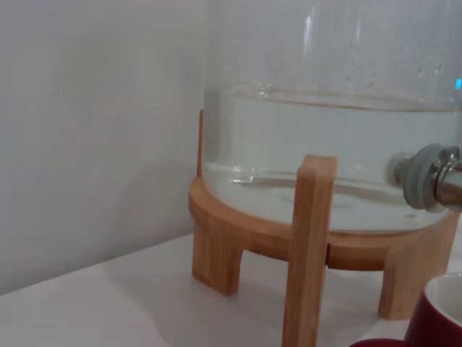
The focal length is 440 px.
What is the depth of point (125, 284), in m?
0.36
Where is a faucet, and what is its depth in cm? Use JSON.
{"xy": [434, 180], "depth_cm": 21.8}
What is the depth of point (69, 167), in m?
0.36
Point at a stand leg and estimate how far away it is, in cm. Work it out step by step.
Location: (310, 249)
Edge pixels: (290, 250), (326, 253)
Apparent size = √((326 - 290)² + (253 - 250)²) = 36 px
Real size ≈ 1.6 cm
Depth = focal length · real size / apparent size = 440 · 1.6 / 36 = 19.6 cm
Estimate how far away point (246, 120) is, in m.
0.25
